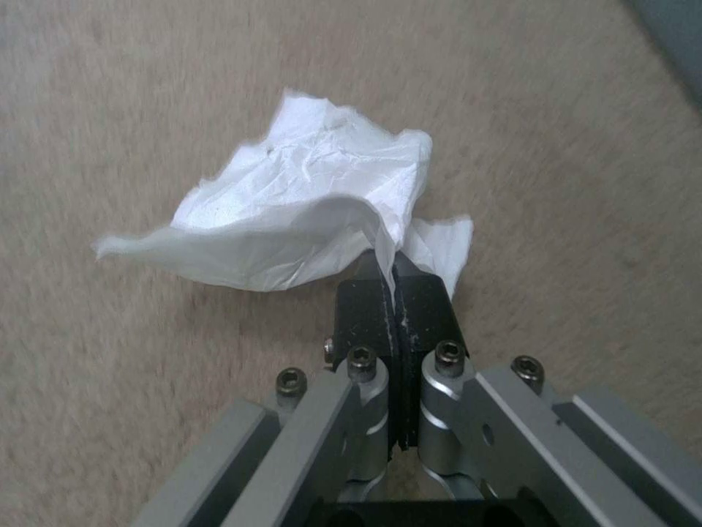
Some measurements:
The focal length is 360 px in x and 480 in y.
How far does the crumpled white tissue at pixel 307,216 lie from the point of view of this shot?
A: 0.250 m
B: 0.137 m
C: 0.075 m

B

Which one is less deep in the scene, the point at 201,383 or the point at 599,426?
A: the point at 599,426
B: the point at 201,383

A

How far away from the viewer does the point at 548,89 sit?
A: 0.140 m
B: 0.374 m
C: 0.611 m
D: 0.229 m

D

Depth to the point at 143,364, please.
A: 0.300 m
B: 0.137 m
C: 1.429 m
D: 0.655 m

B

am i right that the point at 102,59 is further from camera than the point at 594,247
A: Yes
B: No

A

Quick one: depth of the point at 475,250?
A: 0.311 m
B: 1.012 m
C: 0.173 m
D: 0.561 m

C

